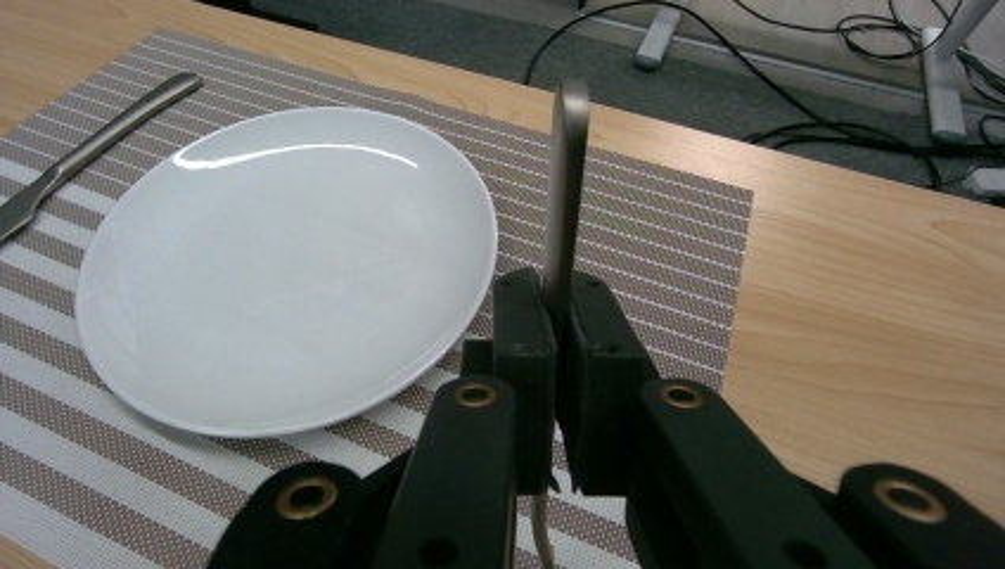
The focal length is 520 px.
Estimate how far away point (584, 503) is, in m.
0.207
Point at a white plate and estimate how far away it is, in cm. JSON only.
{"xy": [290, 254], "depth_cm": 27.0}
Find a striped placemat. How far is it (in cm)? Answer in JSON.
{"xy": [124, 489], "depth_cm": 20.7}
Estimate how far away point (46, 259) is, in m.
0.271
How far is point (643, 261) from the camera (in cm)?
27.5
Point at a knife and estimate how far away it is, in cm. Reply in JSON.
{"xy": [183, 88], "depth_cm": 34.8}
